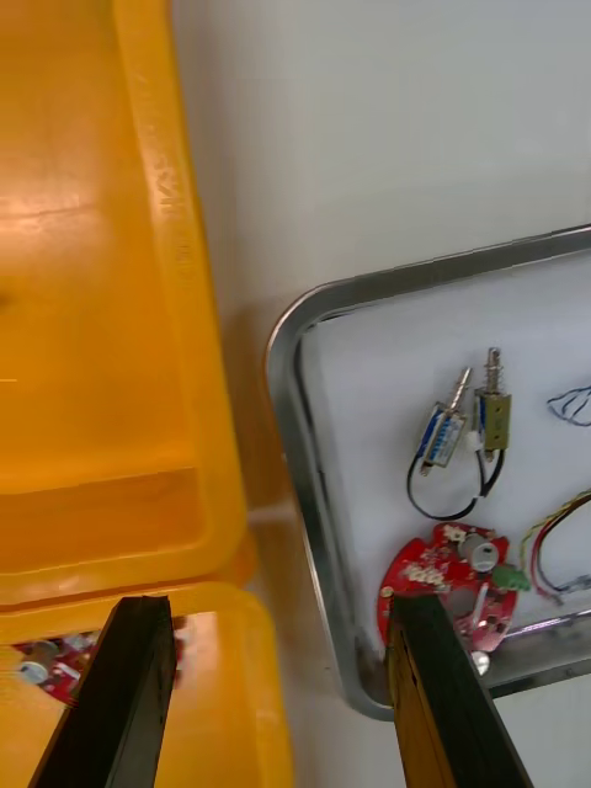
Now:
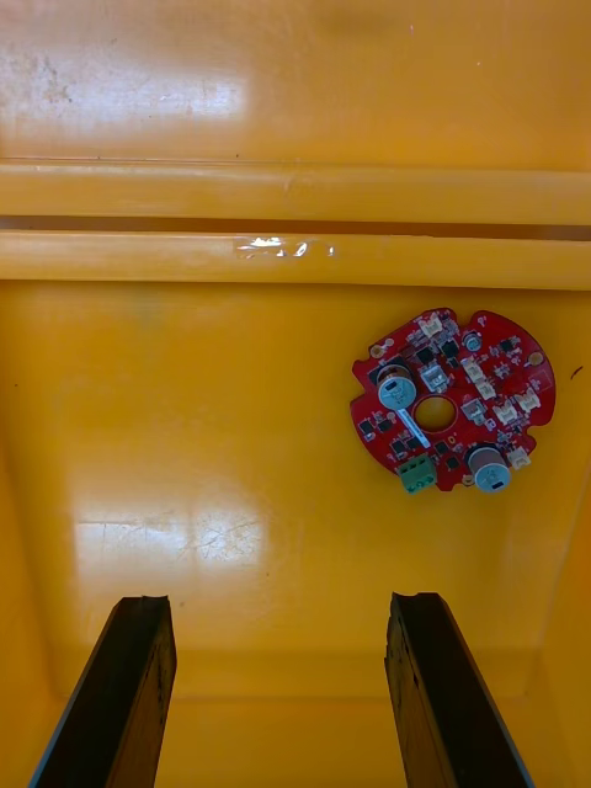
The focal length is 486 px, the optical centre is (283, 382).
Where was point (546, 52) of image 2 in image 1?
[80, 405]
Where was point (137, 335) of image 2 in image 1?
out of view
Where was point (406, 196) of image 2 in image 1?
out of view
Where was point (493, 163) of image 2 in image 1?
[71, 480]
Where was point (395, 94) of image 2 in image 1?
out of view
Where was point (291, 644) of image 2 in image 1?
out of view
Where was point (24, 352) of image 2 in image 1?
out of view
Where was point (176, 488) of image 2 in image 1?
out of view
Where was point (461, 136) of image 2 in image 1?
[38, 467]
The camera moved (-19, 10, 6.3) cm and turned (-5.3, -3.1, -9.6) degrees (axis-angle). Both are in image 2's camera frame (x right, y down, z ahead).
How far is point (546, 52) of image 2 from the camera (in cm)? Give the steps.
In image 1: (80, 405)
Lens distortion: small
Corrected for the turn = (80, 405) rotated by (5.3, 3.1, 9.6) degrees = (112, 329)
Parallax in x = 112 − 546 = -434 px
Pixels from centre = 112 − 283 = -171 px
Depth = (focal length × move right − pixels from centre × move ahead) / parallax = (486 × (-19) − (-171) × 6.3) / (-434) = (-9234 − (-1077.3)) / (-434) = -8156.7 / (-434) = 18.8 cm
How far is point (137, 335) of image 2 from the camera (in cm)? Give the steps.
In image 1: out of view, so can't triangulate
Estimated depth ≈ 22.4 cm
